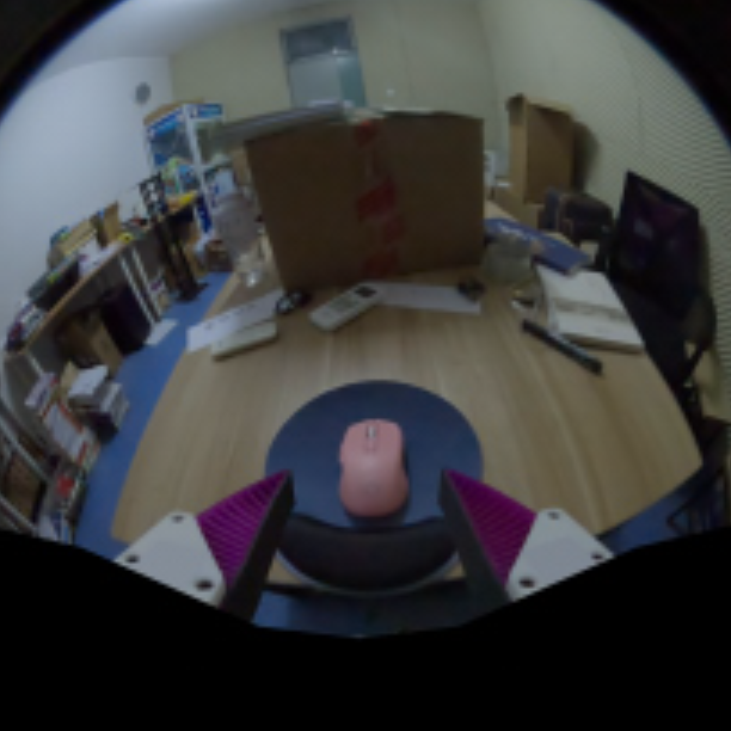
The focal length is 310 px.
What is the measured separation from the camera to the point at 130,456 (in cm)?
117.9

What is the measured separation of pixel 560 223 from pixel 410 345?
1684 millimetres

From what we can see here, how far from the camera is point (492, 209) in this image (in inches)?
34.96

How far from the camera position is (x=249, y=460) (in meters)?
0.336

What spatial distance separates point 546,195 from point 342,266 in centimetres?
172.2

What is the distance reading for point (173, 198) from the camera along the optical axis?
7.561 ft

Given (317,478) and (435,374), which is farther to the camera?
(435,374)

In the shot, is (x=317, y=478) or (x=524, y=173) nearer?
(x=317, y=478)

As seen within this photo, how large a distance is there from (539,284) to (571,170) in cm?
187.9

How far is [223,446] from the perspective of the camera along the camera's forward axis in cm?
35.3

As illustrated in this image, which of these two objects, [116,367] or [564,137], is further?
[116,367]

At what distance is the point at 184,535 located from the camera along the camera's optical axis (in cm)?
8.1

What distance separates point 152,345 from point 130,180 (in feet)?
6.543

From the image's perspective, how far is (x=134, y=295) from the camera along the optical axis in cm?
181.3

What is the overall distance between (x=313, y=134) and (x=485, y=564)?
1.807 feet

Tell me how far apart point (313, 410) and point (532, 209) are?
6.868 ft

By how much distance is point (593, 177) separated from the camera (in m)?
1.389

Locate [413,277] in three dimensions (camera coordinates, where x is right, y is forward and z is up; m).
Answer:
(0.094, 0.587, 0.170)

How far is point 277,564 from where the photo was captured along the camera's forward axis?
0.798ft

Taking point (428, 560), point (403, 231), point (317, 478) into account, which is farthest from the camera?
point (403, 231)

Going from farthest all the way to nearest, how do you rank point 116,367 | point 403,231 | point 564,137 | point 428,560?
point 116,367, point 564,137, point 403,231, point 428,560

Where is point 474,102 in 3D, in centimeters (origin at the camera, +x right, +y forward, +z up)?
(134.9, 255.0, 314.3)

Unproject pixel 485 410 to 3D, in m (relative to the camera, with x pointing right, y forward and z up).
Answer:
(0.141, 0.348, -0.053)
